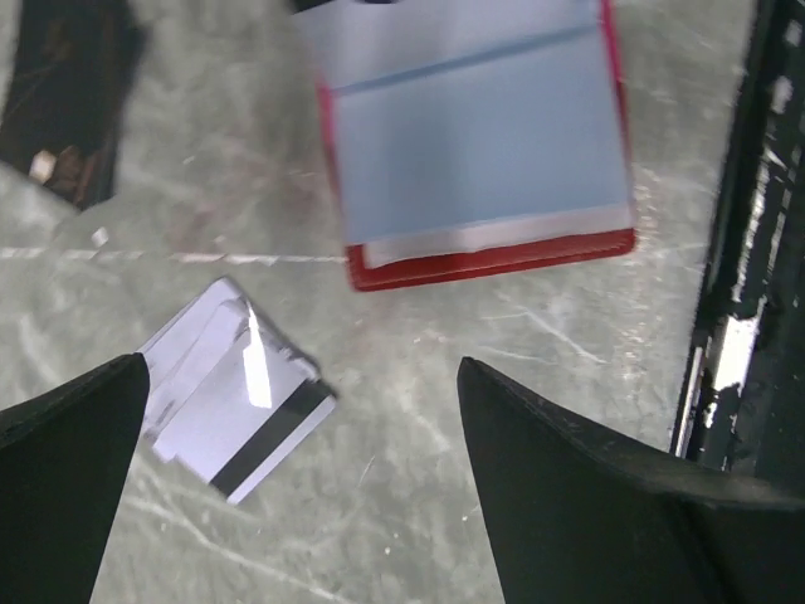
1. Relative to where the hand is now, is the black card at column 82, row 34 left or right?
Left.
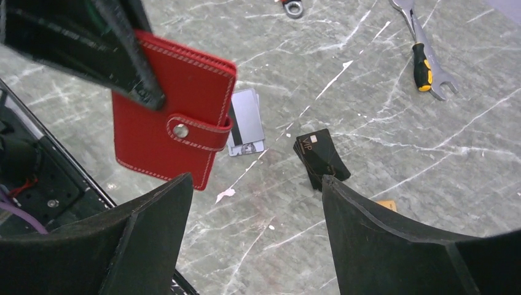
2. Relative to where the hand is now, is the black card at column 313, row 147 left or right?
Right.
